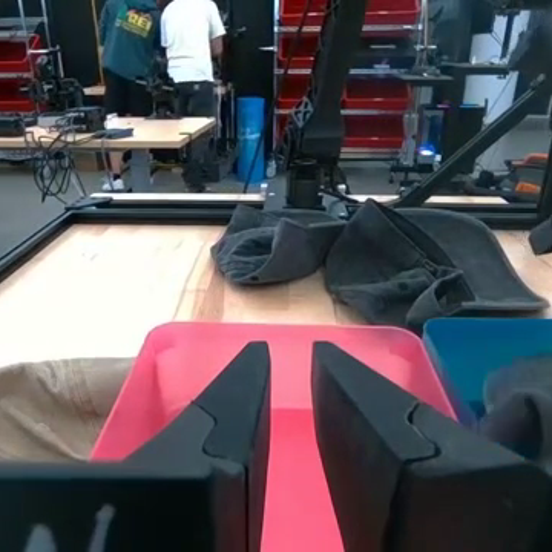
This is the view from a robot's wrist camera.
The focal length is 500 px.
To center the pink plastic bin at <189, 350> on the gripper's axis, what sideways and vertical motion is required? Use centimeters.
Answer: left 5.2 / down 11.4
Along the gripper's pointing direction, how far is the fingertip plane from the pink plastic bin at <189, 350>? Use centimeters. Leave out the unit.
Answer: 22.4
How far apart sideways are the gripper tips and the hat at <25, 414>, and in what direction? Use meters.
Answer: left 0.153
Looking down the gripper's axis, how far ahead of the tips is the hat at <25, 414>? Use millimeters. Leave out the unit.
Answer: 172
